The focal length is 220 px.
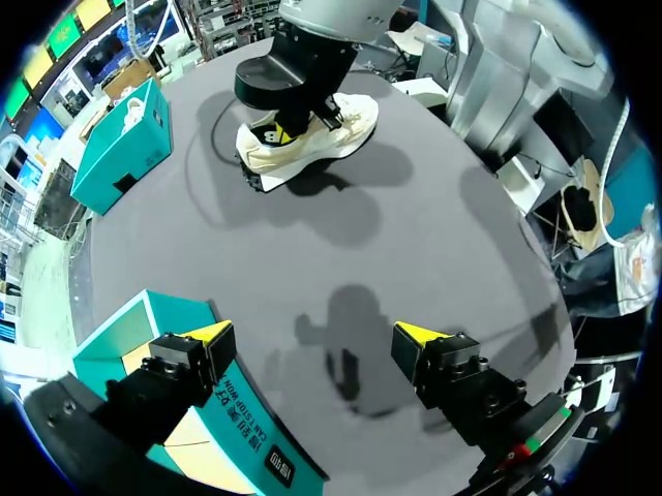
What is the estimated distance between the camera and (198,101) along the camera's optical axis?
490 millimetres

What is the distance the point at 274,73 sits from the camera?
0.153m

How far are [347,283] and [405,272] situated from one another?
0.091 metres

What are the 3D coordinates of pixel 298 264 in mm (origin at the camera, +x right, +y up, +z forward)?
(-37, -25, 322)

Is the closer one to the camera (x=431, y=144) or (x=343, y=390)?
(x=343, y=390)

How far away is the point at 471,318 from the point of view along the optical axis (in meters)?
0.281

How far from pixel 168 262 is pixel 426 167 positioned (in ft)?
1.704

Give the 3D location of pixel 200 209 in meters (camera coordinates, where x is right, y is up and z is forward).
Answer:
(-0.232, 0.072, 0.361)

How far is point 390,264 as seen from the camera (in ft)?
1.037

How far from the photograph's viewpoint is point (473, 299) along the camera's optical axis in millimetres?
291

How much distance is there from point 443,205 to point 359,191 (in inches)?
6.06

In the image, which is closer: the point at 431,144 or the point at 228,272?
the point at 228,272

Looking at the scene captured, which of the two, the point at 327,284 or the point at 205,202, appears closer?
the point at 327,284

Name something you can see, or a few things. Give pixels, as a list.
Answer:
- sneaker (310,135)

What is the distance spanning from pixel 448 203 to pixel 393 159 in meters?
0.130

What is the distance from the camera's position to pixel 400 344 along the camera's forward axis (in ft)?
0.318

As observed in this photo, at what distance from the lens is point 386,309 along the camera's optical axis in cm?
29.6

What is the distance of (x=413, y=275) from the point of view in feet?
1.014
